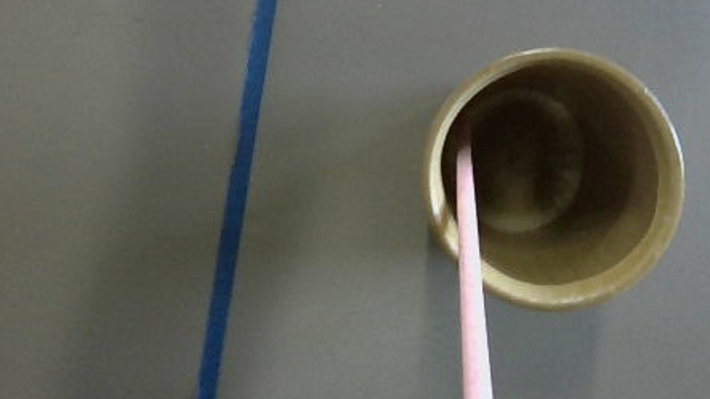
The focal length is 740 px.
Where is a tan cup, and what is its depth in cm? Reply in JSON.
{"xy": [579, 164], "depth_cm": 33.9}
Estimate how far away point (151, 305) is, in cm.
37.1
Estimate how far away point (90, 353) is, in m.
0.372
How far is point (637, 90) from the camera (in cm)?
25.7
